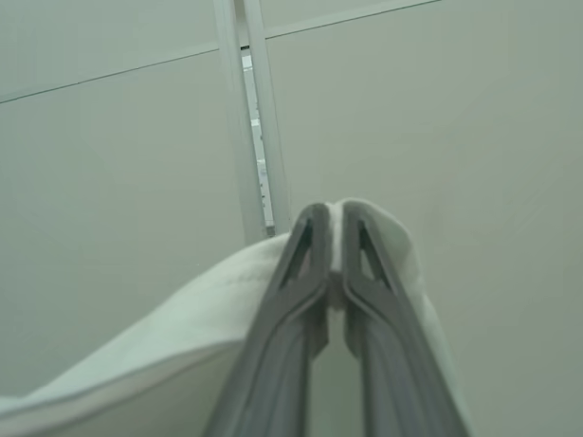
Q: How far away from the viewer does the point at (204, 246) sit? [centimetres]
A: 67.3 centimetres
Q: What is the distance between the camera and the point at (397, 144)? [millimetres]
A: 625 millimetres
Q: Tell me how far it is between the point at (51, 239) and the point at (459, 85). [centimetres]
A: 64.5 centimetres
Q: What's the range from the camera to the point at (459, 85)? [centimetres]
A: 60.3 centimetres
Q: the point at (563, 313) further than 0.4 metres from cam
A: Yes
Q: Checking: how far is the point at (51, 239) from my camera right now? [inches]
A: 29.3 inches
